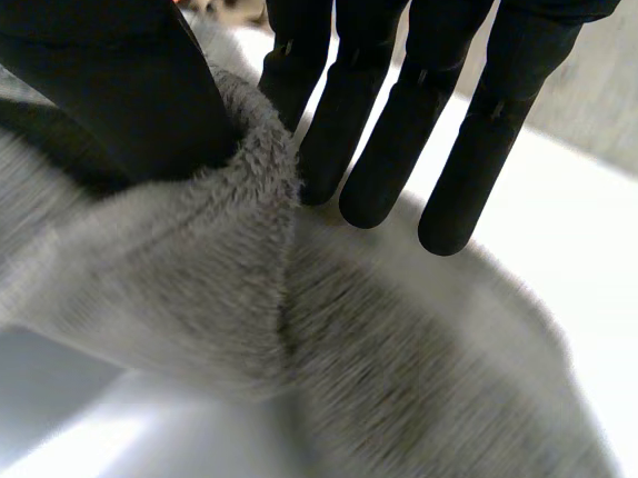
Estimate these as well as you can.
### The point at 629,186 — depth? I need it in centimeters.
48.5 cm

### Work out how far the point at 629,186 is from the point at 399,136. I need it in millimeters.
478 mm

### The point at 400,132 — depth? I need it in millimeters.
129 mm

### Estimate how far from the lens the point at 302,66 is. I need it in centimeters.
13.1 cm

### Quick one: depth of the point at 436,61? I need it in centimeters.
12.4 cm

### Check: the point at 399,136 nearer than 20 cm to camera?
yes

